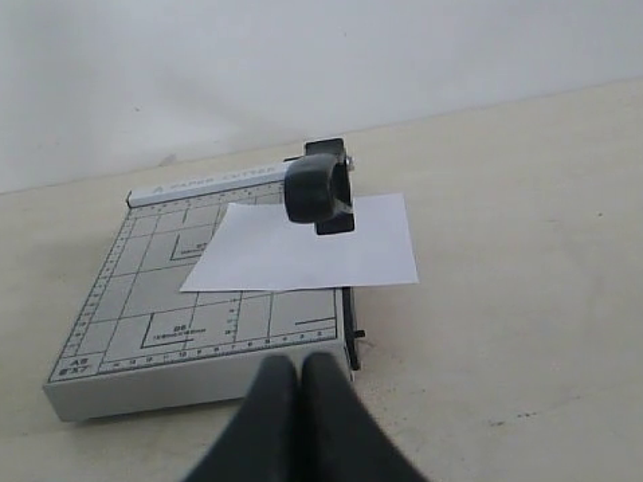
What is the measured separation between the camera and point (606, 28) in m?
0.624

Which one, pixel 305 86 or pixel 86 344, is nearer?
pixel 86 344

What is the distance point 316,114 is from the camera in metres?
0.679

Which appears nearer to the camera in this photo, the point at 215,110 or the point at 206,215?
the point at 206,215

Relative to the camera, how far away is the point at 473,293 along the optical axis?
1.424 feet

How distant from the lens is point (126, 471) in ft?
1.209

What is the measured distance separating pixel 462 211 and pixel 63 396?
0.313 meters

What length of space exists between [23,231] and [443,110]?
0.437 meters

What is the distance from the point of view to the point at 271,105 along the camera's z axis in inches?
26.52

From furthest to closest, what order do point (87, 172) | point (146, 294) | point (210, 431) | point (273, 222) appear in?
point (87, 172)
point (273, 222)
point (146, 294)
point (210, 431)

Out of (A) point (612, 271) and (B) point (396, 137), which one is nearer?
(A) point (612, 271)

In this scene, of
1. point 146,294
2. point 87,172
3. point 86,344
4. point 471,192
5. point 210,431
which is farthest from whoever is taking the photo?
point 87,172

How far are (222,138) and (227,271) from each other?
28.9cm

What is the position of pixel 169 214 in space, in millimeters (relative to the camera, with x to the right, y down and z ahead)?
(-123, -22, 531)

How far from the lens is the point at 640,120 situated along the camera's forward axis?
0.580 meters

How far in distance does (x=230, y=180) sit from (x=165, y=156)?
186 mm

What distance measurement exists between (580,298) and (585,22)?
329mm

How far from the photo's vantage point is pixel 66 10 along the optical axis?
61.7 centimetres

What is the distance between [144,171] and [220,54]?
6.26 inches

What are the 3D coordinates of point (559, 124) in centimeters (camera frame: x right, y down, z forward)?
(21.5, -10.6, 60.6)

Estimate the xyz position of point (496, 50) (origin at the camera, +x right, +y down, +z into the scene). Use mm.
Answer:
(167, -183, 637)

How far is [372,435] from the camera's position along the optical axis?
8.9cm

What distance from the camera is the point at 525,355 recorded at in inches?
15.01
